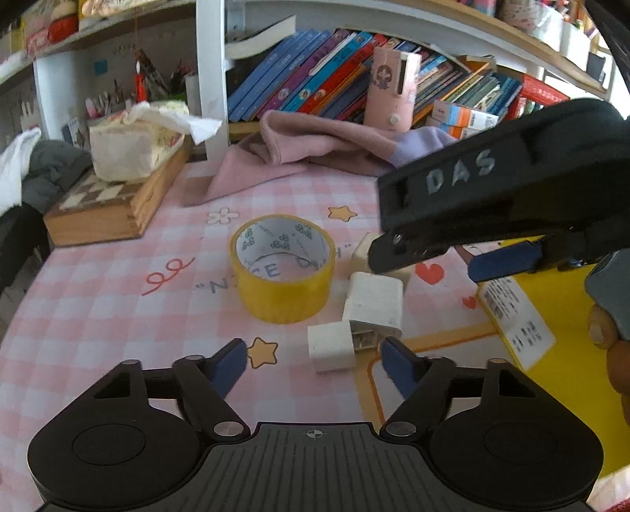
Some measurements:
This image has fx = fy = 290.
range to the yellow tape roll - 27.3 cm
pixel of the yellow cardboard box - (551, 307)
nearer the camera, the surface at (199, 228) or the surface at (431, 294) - the surface at (431, 294)
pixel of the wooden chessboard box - (106, 209)
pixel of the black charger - not in view
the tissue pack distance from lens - 26.7 cm
